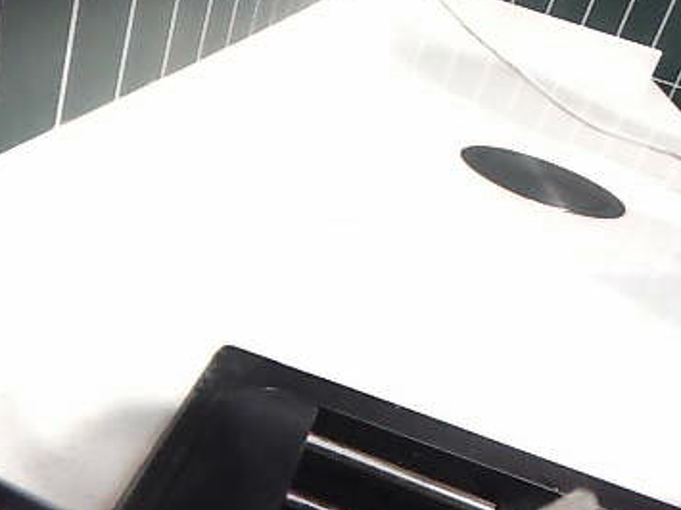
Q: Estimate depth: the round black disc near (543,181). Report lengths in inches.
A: 34.0 in
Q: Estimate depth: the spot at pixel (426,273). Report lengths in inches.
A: 22.5 in
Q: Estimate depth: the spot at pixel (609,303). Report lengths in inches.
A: 24.2 in
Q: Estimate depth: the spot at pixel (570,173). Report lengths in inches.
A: 36.2 in
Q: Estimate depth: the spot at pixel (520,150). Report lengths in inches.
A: 37.4 in
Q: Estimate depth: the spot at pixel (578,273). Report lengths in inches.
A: 25.6 in
